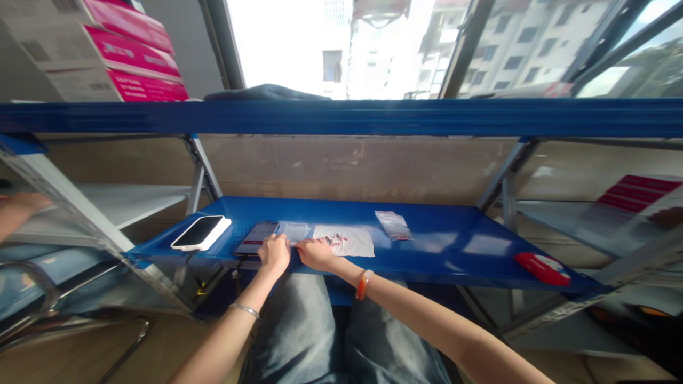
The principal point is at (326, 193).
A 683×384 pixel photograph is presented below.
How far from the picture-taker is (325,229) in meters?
0.535

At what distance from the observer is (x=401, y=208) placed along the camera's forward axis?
72.3cm

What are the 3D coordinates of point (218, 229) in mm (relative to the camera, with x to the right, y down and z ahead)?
(-311, 140, 493)

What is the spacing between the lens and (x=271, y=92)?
9.03 inches

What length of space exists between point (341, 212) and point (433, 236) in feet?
1.381

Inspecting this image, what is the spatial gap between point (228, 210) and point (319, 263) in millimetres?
538

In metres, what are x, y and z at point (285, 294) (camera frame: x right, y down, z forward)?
(-0.097, 0.319, 0.402)

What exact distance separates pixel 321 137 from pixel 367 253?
2.119 ft

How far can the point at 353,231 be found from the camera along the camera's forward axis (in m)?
0.530

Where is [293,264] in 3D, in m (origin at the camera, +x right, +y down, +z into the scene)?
(-0.086, 0.253, 0.453)

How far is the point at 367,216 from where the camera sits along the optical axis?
0.637 meters

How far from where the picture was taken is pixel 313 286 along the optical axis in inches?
16.72

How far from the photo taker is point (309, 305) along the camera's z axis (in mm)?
388

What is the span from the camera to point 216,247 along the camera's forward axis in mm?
481

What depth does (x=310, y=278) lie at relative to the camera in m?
0.440
